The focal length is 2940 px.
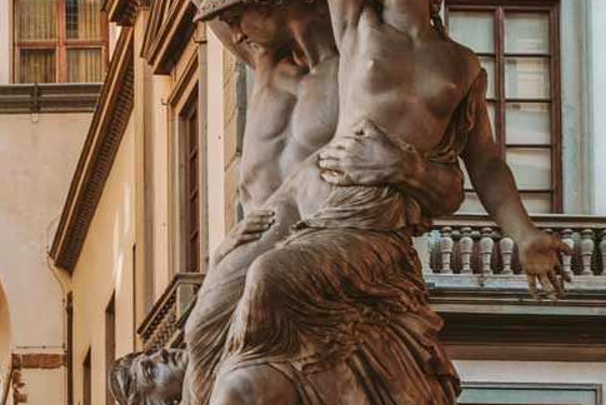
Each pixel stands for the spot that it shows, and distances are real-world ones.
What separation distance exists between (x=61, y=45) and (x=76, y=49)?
0.20 m

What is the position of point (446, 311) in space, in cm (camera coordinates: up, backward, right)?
(-84, -2265, 111)

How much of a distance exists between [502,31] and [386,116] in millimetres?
16465

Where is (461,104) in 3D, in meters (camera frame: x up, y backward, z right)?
(0.25, -7.52, 0.41)

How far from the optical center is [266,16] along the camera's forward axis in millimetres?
7695

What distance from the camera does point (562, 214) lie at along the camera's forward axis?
23364 mm

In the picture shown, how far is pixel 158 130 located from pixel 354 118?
69.8 ft

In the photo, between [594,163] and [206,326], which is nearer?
[206,326]

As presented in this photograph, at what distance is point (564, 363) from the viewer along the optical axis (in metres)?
23.2

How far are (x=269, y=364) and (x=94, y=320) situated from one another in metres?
27.8

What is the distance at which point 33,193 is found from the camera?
38677mm

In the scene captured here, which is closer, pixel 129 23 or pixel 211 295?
pixel 211 295

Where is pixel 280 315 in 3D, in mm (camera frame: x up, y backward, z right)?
(-269, -6987, -53)

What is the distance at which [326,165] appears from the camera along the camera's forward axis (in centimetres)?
728

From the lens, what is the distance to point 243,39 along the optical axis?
25.7 ft

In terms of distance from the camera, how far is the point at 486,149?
7.71 meters

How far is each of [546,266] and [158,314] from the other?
1819cm

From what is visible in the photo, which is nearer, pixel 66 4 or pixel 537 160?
pixel 537 160

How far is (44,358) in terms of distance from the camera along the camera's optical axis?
38.2 meters

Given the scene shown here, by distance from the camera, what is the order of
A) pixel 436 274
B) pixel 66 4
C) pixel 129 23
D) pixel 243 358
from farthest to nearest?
1. pixel 66 4
2. pixel 129 23
3. pixel 436 274
4. pixel 243 358

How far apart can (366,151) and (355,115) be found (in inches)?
5.4

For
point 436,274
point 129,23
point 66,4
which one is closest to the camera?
point 436,274

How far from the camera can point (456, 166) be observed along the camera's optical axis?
7.51 metres
